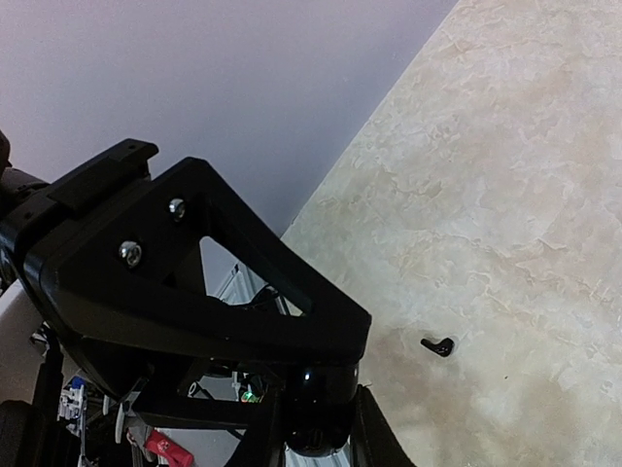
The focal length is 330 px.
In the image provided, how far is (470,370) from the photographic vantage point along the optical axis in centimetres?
23.2

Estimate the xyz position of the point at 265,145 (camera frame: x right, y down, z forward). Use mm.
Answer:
(-69, -129, 479)

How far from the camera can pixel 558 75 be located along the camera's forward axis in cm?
23.8

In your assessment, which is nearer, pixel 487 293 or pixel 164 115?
pixel 487 293

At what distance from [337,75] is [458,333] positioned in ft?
1.254

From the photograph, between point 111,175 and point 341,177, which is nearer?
point 111,175

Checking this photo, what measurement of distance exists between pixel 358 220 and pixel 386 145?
0.103 metres

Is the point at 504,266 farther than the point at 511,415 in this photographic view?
Yes

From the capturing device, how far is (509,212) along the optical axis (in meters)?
0.252

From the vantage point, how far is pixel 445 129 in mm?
336

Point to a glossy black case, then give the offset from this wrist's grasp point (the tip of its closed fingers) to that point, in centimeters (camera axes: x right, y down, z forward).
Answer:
(319, 413), offset (0.1, -0.3, -1.2)

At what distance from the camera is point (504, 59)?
29.5cm

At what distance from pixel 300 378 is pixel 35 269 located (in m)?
0.074

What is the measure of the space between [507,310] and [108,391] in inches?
10.39

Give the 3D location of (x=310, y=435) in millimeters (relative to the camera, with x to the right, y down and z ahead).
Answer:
(-1, 57, 81)

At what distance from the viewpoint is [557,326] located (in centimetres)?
19.0

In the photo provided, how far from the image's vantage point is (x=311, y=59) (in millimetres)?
426

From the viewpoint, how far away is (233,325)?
7.4 cm
